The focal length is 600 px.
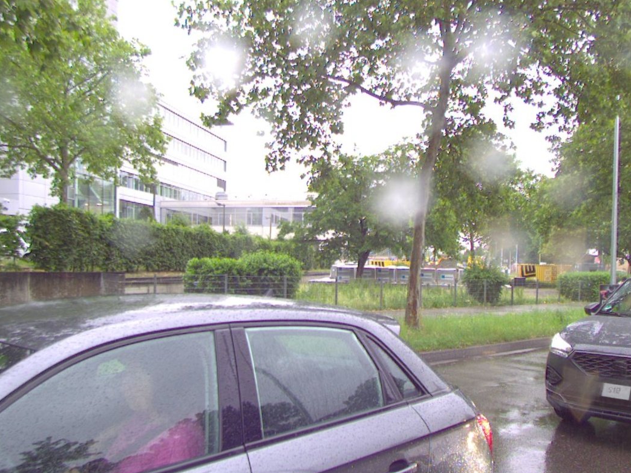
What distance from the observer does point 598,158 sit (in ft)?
78.2

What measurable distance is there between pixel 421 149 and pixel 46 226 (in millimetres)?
10933

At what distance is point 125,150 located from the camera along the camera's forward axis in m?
33.4

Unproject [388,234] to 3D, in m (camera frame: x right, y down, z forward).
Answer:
(4.25, -0.06, 35.27)

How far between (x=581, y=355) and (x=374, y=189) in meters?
29.5

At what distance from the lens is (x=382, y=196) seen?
34.3 metres

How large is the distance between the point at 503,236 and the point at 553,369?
5295 centimetres

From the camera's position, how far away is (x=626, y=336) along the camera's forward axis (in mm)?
5539

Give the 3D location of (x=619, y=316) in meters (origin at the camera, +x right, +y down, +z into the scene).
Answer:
(3.16, 0.80, 6.30)

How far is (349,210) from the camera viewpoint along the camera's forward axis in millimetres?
33278

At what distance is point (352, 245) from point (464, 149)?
51.5 feet

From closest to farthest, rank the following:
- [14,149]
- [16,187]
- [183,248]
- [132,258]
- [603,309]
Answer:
[603,309] < [132,258] < [183,248] < [14,149] < [16,187]

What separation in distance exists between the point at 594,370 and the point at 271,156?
32.1ft

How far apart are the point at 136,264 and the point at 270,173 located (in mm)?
9251

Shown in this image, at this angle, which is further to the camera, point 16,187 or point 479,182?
point 16,187

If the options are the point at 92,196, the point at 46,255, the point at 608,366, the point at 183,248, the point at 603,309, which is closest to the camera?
the point at 608,366

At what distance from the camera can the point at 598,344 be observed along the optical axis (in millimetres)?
5586

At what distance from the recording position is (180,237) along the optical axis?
25.1 meters

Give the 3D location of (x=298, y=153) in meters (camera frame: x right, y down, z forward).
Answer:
(-0.43, -1.95, 14.97)

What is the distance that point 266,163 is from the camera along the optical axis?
47.6ft

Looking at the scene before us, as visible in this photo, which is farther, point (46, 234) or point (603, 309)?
point (46, 234)

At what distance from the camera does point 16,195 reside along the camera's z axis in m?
51.3

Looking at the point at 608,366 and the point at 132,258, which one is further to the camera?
the point at 132,258
